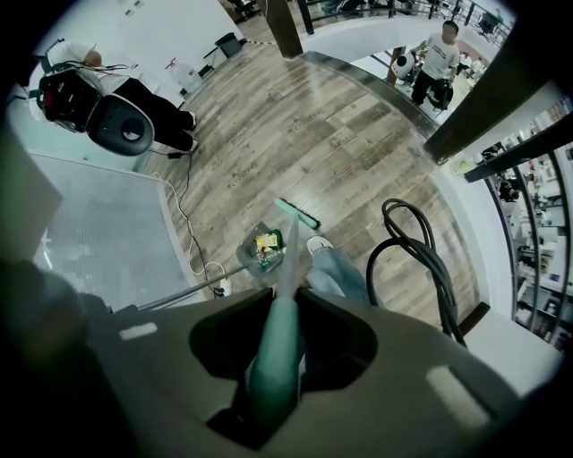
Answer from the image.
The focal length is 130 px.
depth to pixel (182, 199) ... 44.3 inches.
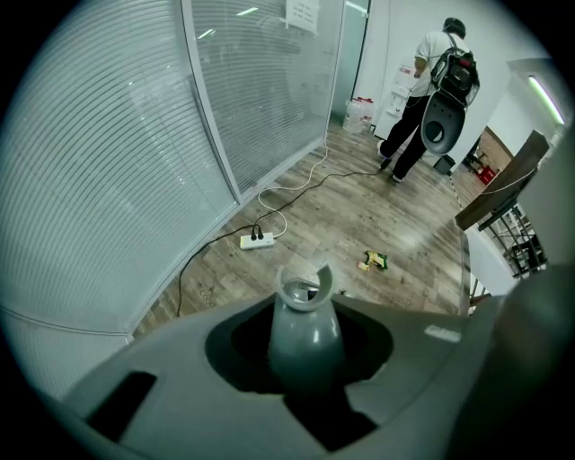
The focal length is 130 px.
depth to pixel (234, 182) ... 32.7 inches.
